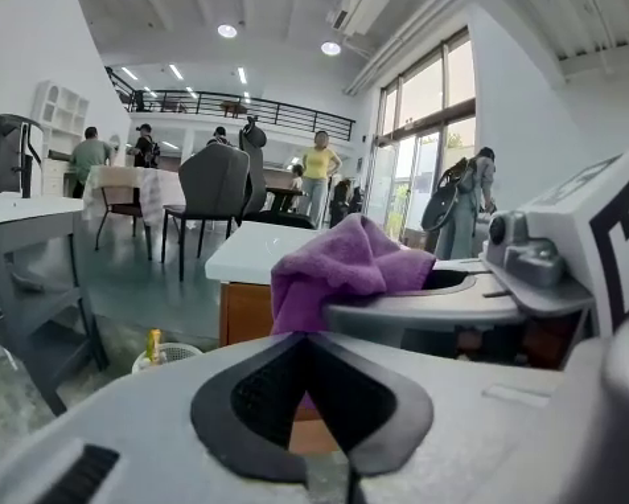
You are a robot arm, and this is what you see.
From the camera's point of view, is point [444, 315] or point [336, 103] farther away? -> point [336, 103]
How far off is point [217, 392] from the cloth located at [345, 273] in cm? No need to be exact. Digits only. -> 7
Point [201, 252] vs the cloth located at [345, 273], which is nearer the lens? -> cloth located at [345, 273]
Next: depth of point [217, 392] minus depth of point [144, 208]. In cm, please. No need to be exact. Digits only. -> -99
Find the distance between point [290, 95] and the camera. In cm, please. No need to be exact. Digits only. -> 463
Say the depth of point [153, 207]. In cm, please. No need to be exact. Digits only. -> 108
